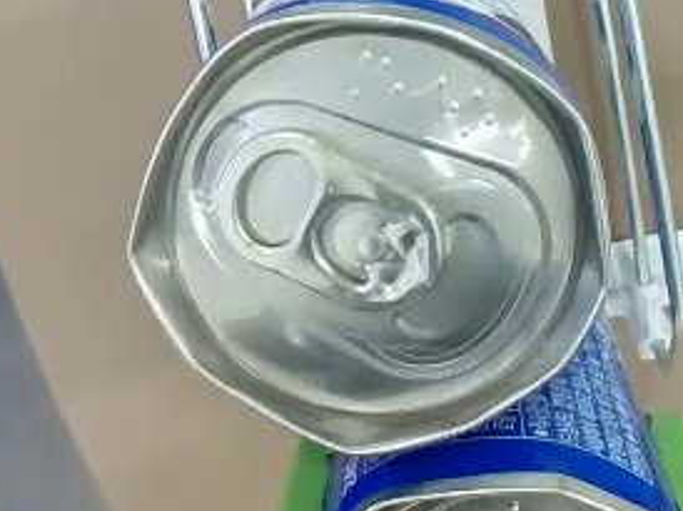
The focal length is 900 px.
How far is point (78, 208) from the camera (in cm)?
23.9
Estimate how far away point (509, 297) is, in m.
0.098
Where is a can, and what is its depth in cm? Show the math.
Position in the image: (372, 218)
Edges: (175, 344), (563, 86)
Apparent size = sqrt((563 - 175)^2 + (344 - 86)^2) = 466 px
Actual size: about 5.2 cm
Distance = focal length * actual size / apparent size = 900 * 5.2 / 466 = 10.0 cm
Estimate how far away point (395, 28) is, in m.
0.090
